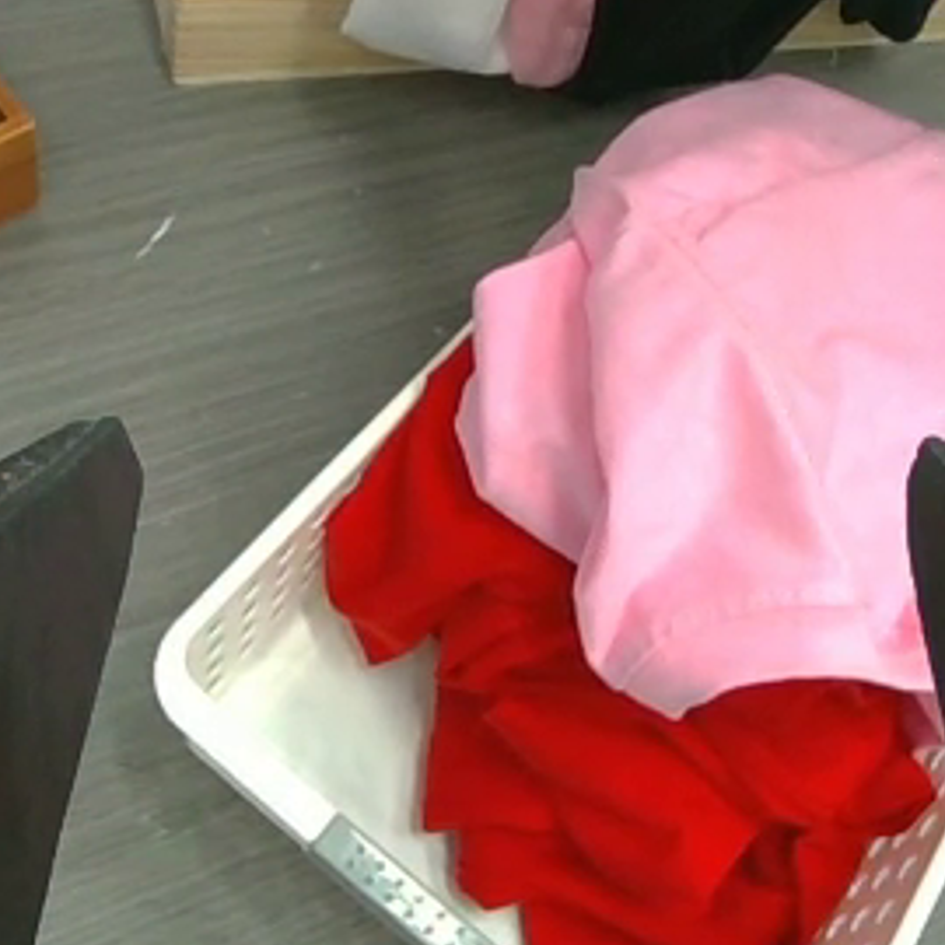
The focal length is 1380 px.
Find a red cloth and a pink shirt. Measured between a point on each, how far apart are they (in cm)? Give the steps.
Red cloth: at (673, 855), depth ≈ 39.0 cm
Pink shirt: at (775, 295), depth ≈ 36.7 cm
Offset in the image plane ≈ 16.1 cm
Depth offset = 39.0 - 36.7 = 2.3 cm
Straight-line distance = sqrt(offset in the image plane^2 + depth offset^2) = sqrt(16.1^2 + 2.3^2) = 16.3 cm
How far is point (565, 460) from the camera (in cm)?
36.2
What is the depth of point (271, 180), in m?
0.553
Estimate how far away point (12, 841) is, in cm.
11.5
